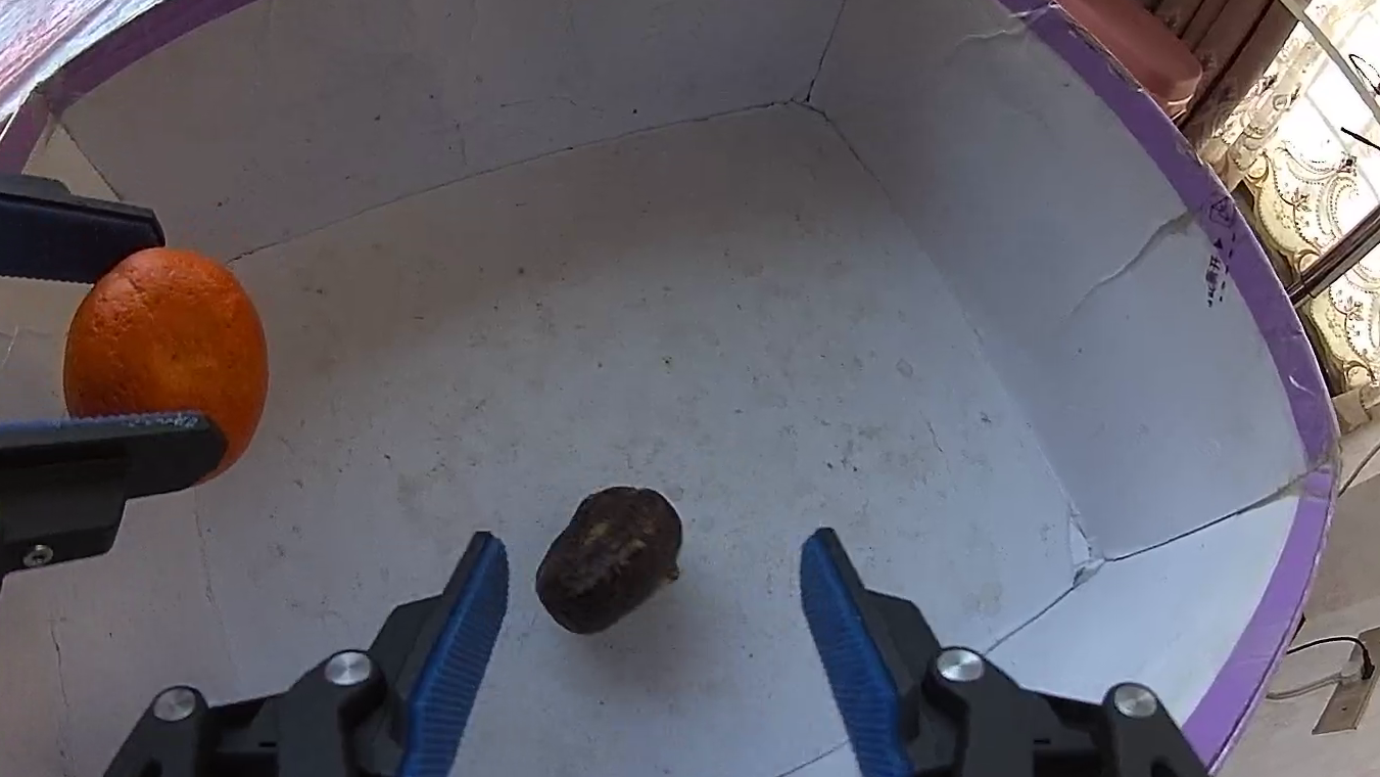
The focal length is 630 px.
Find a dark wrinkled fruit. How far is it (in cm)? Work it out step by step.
Pixel: (616, 549)
Endpoints: (543, 604), (671, 507)
Span in the image = sqrt((671 - 543)^2 + (604 - 507)^2) = 161 px
Real span ≈ 3.8 cm
Depth = focal length * real span / span in the image = 630 * 3.8 / 161 = 14.9 cm
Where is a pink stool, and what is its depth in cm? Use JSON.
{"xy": [1149, 51], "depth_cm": 60.3}
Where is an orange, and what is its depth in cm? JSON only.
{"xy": [168, 332], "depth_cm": 8.3}
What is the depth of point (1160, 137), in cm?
12.9
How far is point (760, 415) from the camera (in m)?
0.20
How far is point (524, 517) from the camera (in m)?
0.18
